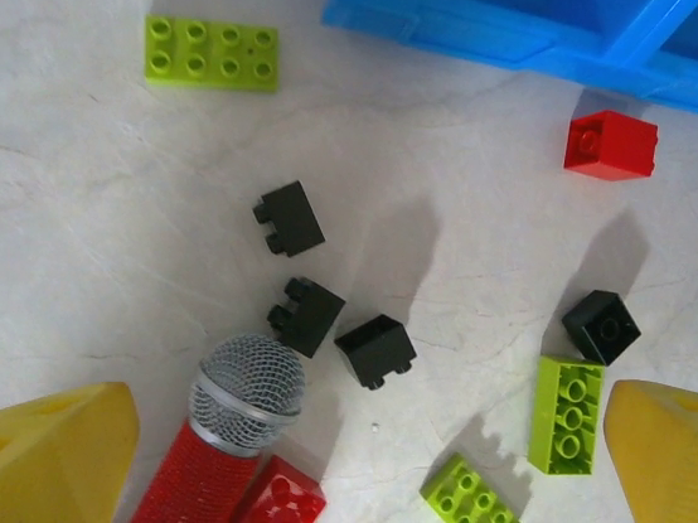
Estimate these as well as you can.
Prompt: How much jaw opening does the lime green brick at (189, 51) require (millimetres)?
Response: 31 mm

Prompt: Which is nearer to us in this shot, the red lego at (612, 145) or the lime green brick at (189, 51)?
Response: The lime green brick

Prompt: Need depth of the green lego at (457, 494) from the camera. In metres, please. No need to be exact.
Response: 0.27 m

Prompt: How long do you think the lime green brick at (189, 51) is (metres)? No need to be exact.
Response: 0.06 m

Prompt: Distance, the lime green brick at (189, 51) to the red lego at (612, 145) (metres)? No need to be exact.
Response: 0.23 m

